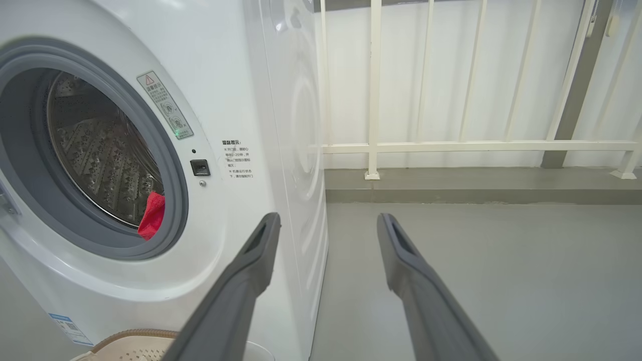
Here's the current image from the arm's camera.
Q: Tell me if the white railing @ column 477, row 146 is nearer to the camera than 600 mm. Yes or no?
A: No
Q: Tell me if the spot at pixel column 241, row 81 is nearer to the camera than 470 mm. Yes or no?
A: Yes
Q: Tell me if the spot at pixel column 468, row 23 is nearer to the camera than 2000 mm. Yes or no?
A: Yes
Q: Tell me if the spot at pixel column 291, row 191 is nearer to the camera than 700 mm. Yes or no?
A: Yes
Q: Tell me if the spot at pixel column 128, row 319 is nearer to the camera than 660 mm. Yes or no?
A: Yes
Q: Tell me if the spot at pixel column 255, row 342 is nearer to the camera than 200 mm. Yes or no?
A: No
